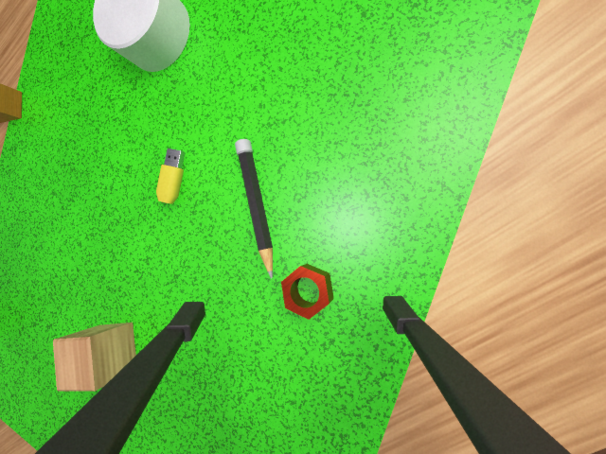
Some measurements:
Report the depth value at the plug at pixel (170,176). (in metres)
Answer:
about 0.187 metres
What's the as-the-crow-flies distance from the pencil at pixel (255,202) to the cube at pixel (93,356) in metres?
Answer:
about 0.141 metres
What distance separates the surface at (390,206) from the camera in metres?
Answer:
about 0.154 metres
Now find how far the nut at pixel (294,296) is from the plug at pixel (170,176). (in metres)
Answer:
about 0.116 metres
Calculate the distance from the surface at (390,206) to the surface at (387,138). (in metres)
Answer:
about 0.038 metres
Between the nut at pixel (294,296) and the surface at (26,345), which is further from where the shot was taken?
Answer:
the surface at (26,345)
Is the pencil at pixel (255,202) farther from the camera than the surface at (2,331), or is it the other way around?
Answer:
the surface at (2,331)
